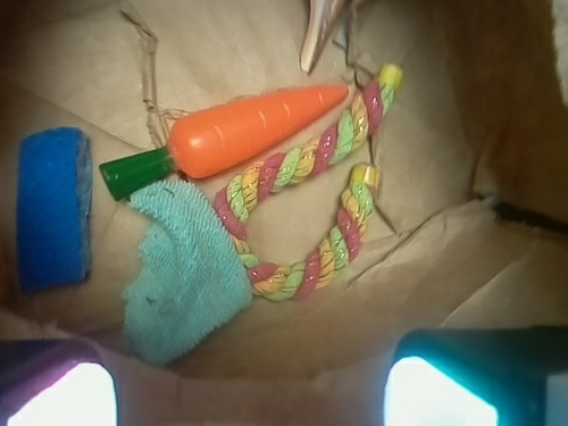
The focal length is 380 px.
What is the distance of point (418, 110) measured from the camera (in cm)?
20.3

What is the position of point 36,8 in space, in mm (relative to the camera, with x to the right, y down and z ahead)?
(-113, -96, 158)

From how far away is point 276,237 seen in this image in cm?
19.3

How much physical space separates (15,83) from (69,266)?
9.0 centimetres

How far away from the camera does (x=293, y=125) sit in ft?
0.594

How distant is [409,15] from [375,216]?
0.340 feet

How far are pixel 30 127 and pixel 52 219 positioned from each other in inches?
1.91

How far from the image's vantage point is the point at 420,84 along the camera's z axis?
0.662 ft

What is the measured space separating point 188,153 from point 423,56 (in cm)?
13.1

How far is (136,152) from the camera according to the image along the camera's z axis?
0.173m

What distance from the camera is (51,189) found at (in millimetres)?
147

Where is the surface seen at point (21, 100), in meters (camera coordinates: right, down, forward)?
(-0.121, -0.053, 0.159)

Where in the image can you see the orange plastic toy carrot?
[240,134]

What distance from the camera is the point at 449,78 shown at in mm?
203

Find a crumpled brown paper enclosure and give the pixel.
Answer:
(235,22)

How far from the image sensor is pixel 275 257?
0.632 feet
